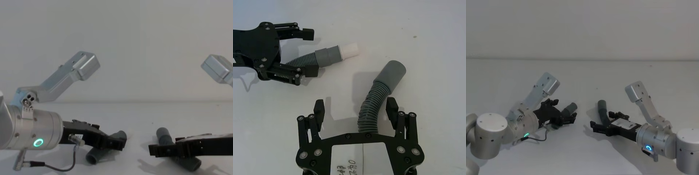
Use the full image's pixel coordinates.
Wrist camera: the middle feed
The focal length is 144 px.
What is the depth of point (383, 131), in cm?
16.2
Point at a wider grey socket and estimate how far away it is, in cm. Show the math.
Location: (391, 73)
Edge pixels: (382, 69), (399, 81)
Span in pixels = sqrt((399 - 382)^2 + (81 - 69)^2) = 21 px
Physical span ≈ 2.5 cm
Depth = focal length * physical span / span in pixels = 144 * 2.5 / 21 = 17.1 cm
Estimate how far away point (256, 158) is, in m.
0.174
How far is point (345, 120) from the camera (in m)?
0.176
